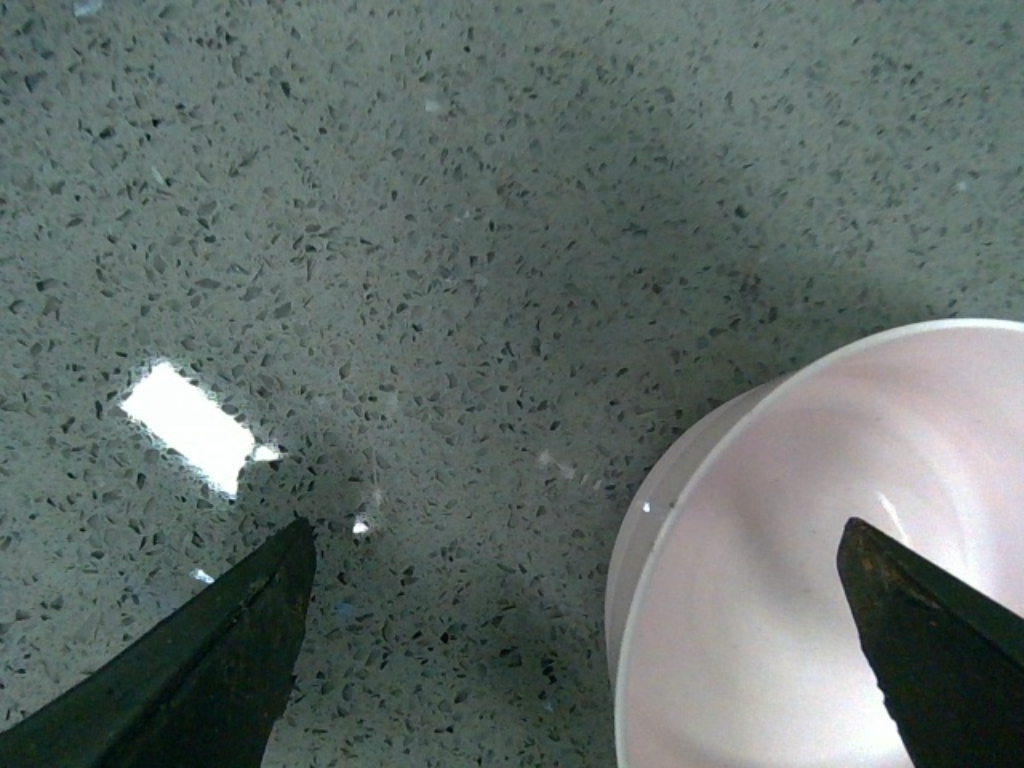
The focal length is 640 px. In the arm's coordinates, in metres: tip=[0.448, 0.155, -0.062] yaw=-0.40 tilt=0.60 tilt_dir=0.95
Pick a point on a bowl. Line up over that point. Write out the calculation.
Bowl: at (800, 560)
Where the gripper would land: (524, 507)
Offset right in the image ≈ 0.064 m
Offset up in the image ≈ -0.013 m
Image right, in the arm's axes = (cos(yaw), sin(yaw)) = (cos(-0.40), sin(-0.40)) = (0.921, -0.389)
Image up, in the arm's axes = (-sin(yaw), cos(yaw)) = (0.389, 0.921)
Move = offset right × image right + offset up × image up = 0.064 × (0.921, -0.389) + (-0.013) × (0.389, 0.921) = (0.054, -0.037) m
New position = tip + move = (0.448, 0.155) + (0.054, -0.037) = (0.502, 0.118) m
Length of the move = √(0.054² + (-0.037)²) = 0.065 m
Lined up to begin with (within 0.02 m)? 0.065 ≥ 0.02, so no
